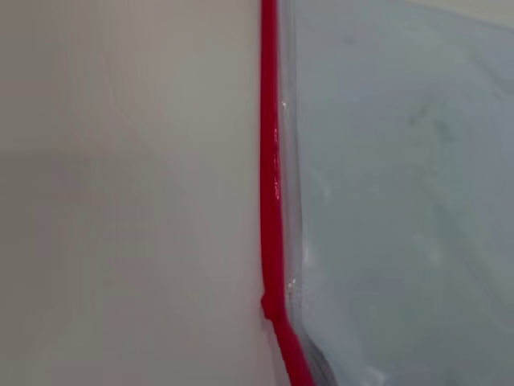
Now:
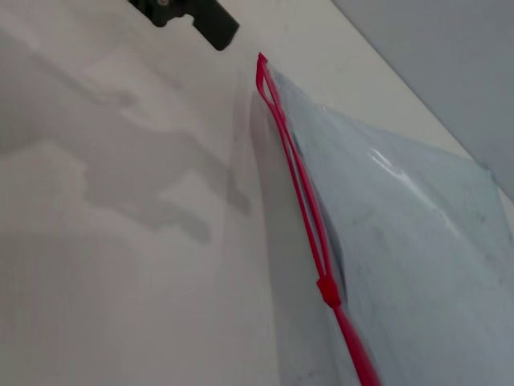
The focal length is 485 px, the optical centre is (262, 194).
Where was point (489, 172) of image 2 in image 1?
out of view
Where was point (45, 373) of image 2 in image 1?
[107, 212]
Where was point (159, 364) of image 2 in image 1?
[217, 214]
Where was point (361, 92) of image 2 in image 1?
out of view
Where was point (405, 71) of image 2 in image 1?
out of view
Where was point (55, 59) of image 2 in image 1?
out of view
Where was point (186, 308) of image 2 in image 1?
[242, 165]
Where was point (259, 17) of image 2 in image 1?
out of view
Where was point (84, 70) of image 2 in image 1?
out of view
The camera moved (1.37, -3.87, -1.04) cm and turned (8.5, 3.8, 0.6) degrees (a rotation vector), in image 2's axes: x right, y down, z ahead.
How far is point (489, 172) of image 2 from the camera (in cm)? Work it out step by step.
In image 1: out of view, so can't triangulate
Estimated depth ~ 46.1 cm
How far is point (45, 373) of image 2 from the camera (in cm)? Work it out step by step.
In image 1: (107, 212)
Lens distortion: small
Corrected for the turn = (107, 212) rotated by (-8.5, -3.8, -0.6) degrees = (68, 288)
Parallax in y = 288 - 373 = -85 px
Pixels from centre = 288 - 194 = 94 px
Depth = (focal length * move down - pixels from centre * move ahead) / parallax = (485 * (-3.87) - 94 * (-1.04)) / (-85) = (-1876.95 - (-97.76)) / (-85) = -1779.19 / (-85) = 20.9 cm
